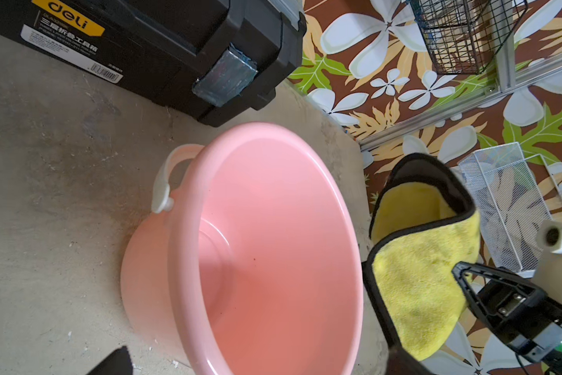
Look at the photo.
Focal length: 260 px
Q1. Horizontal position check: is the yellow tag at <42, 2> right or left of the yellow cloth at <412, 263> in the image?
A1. Left

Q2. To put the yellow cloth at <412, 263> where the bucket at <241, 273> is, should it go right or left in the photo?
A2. Left

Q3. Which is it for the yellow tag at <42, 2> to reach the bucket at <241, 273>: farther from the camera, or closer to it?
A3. Farther

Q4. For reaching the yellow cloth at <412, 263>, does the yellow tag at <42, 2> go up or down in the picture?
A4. Down

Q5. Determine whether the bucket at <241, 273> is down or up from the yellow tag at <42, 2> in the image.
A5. Down

